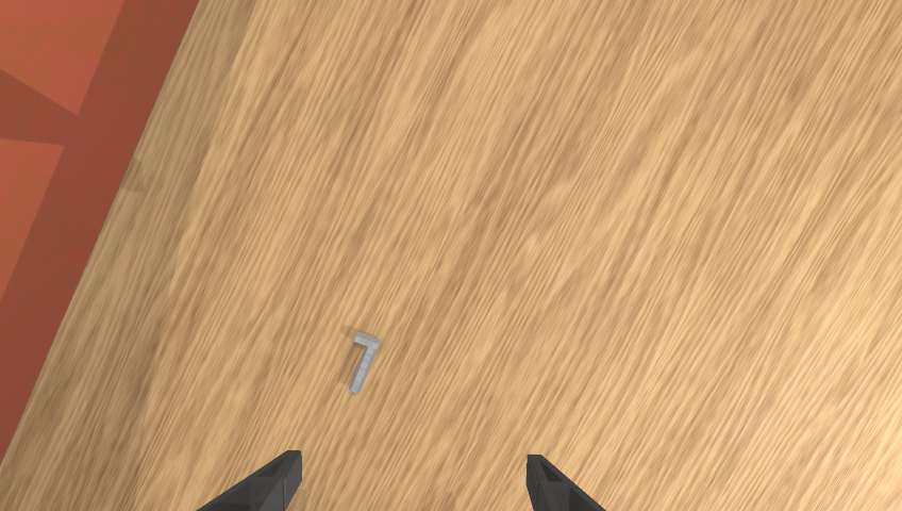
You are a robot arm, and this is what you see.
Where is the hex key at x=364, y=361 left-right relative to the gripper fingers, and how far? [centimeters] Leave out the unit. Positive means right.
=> -4.0
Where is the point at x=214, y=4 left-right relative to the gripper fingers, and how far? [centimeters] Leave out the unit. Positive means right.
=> -12.7
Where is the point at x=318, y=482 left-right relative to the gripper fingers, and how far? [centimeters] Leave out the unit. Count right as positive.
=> -7.4
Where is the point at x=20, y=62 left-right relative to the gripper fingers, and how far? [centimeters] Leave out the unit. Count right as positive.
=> -22.8
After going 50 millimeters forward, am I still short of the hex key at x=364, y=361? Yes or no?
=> Yes.
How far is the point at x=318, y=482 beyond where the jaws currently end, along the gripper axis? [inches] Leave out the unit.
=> 4.8
